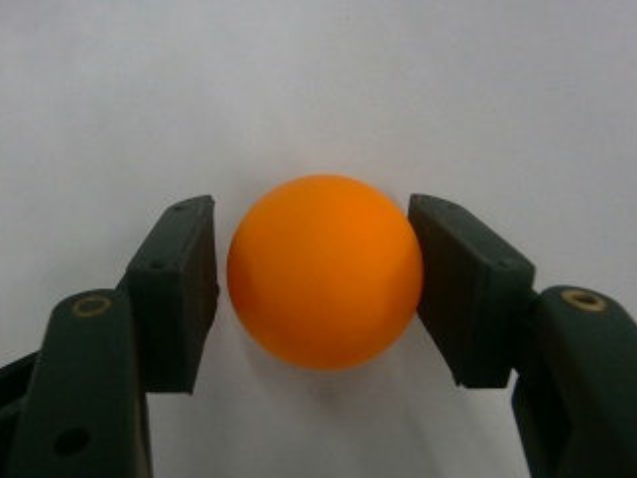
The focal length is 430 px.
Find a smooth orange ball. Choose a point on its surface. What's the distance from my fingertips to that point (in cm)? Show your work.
Where the fingertips would meet: at (314, 264), depth ≈ 11.2 cm
Smooth orange ball: at (325, 273), depth ≈ 7.6 cm
Forward = object depth - fingertip depth = 7.6 - 11.2 = -3.6 cm
Right of the fingertips ≈ -0.1 cm
Down from the fingertips ≈ 0.0 cm
Straight-line distance = √(forward² + right² + down²) = √((-3.6)² + (-0.1)² + 0.0²) = 3.6 cm
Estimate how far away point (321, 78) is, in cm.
11.8
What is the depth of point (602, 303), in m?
0.07
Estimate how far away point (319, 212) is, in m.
0.08
